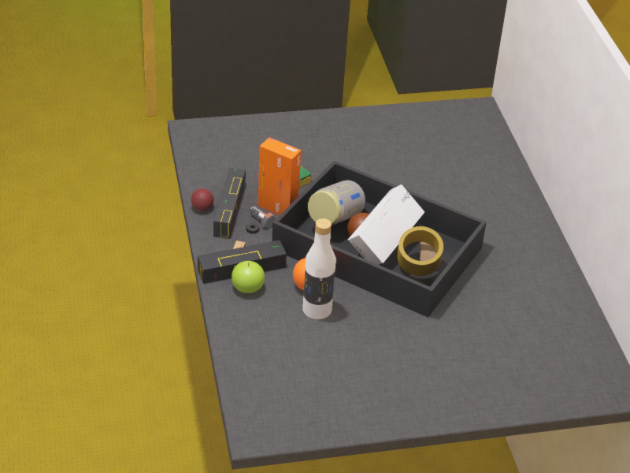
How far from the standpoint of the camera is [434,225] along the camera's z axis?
2925 mm

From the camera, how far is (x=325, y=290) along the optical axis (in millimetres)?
2657

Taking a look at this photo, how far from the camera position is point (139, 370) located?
3606 mm

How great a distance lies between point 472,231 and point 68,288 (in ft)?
4.700

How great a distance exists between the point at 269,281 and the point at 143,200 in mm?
1449

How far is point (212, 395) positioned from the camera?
3550 millimetres

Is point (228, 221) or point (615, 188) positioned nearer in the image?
point (615, 188)

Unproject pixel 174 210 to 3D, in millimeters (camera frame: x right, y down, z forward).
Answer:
(-437, -80, 4118)

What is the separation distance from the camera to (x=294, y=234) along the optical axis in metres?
2.798

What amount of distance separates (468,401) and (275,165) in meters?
0.682

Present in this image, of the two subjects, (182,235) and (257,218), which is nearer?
(257,218)

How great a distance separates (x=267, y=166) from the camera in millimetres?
2880

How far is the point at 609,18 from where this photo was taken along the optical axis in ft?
16.787

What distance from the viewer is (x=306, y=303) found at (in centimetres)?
269.3

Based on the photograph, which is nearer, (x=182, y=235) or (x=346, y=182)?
(x=346, y=182)

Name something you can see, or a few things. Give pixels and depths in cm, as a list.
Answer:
- ball (201, 199): 291.0 cm
- box (278, 176): 287.9 cm

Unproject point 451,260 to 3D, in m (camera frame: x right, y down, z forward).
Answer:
(0.284, 0.050, 2.750)

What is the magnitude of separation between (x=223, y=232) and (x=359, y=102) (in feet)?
6.022
